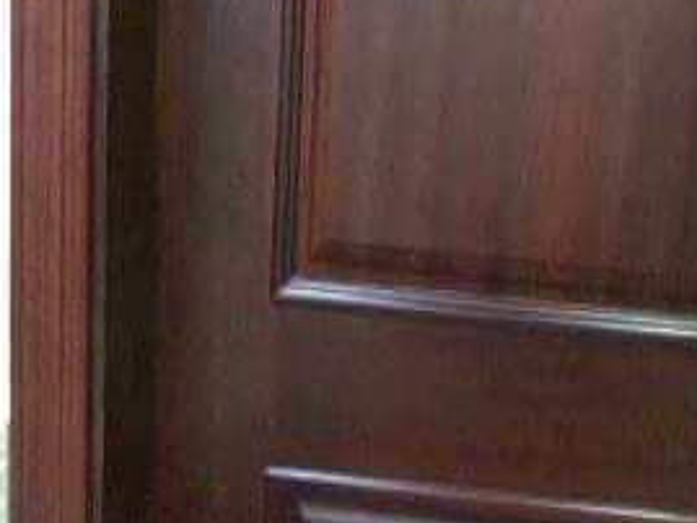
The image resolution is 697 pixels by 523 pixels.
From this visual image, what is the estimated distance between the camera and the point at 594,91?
716mm

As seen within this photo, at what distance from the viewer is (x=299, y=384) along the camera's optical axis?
758mm

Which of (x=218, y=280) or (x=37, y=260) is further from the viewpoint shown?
(x=218, y=280)

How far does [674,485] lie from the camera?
700mm

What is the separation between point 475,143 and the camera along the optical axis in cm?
73.4

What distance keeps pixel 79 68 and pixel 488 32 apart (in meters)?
0.329

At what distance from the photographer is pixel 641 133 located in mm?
709

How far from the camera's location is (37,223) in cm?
68.5

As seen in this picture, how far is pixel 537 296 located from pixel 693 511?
7.68 inches

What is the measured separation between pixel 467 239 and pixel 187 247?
24.7 centimetres

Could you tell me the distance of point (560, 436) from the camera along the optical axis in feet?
2.355

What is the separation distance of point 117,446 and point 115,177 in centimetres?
16.5

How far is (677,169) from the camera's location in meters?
0.703

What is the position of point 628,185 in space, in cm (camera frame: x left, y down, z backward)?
(-23.9, -4.9, -71.1)

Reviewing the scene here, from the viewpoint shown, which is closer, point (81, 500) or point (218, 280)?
point (81, 500)

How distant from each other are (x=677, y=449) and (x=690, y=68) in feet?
0.801

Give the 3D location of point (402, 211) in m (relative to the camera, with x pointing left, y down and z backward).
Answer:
(-0.048, -0.032, -0.745)

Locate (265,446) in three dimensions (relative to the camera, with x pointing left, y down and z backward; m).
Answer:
(0.074, 0.125, -0.763)

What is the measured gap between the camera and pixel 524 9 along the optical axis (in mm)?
726

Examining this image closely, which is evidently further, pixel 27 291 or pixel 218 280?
pixel 218 280

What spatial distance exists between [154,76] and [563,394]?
1.342 feet
